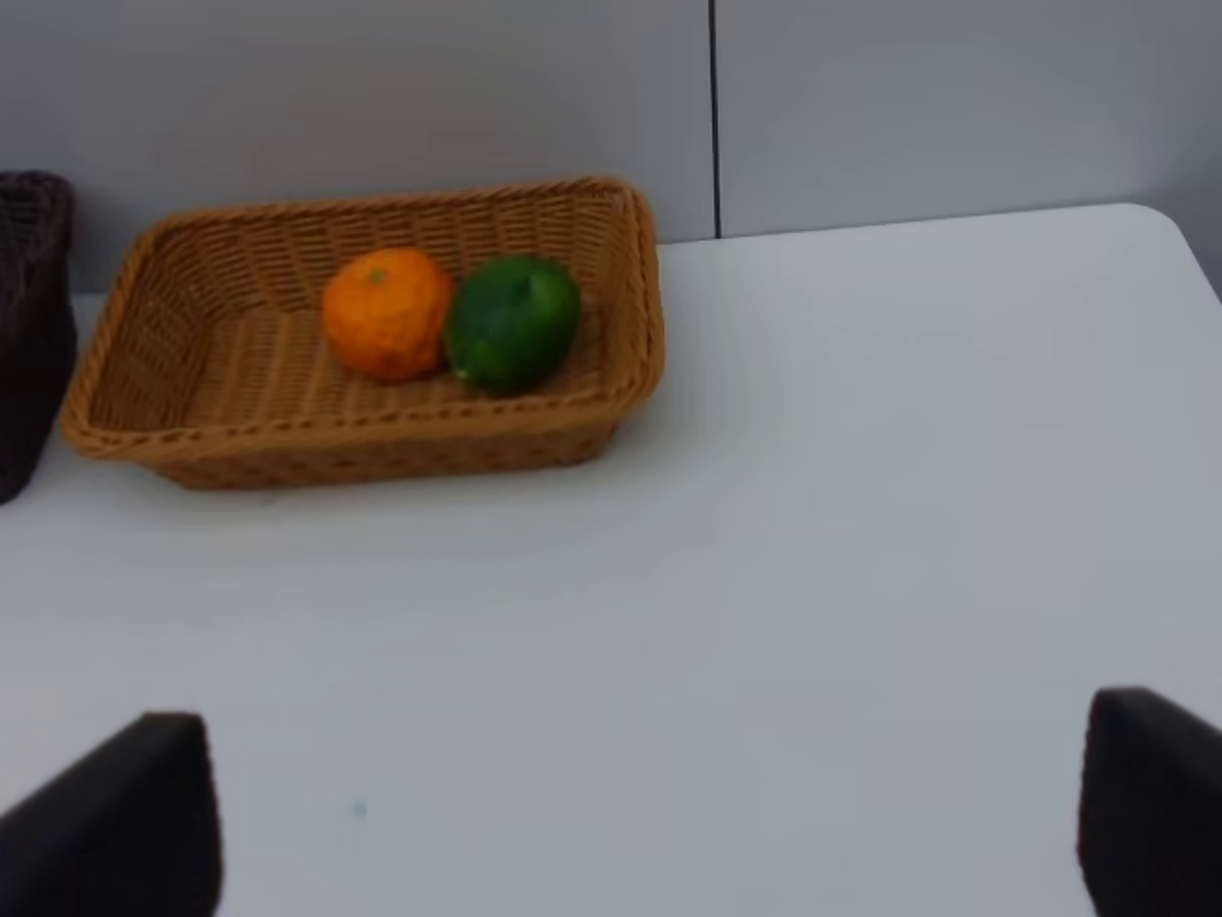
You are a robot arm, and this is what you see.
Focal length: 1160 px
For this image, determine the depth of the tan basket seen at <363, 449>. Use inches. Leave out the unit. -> 23
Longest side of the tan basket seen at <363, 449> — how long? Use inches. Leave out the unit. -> 12
